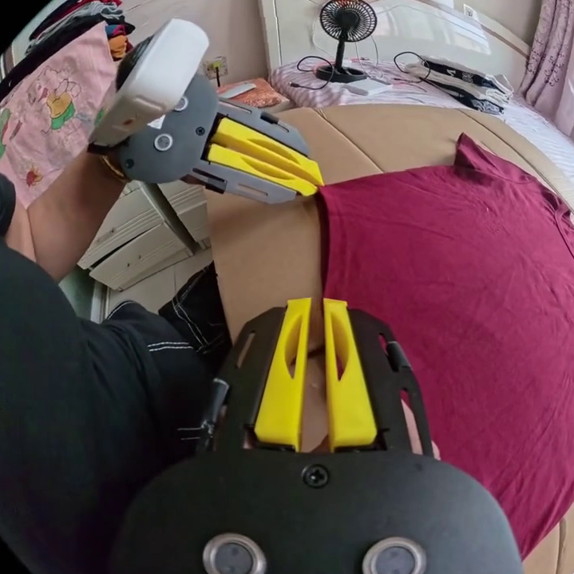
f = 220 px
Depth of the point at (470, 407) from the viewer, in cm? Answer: 16.8 centimeters
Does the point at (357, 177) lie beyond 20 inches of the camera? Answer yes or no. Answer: No
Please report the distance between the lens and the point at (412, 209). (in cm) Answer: 29.6 centimeters
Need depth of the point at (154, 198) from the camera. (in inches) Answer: 37.4 inches
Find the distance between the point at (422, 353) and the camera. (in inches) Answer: 8.2 inches
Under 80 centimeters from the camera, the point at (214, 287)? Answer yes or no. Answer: Yes
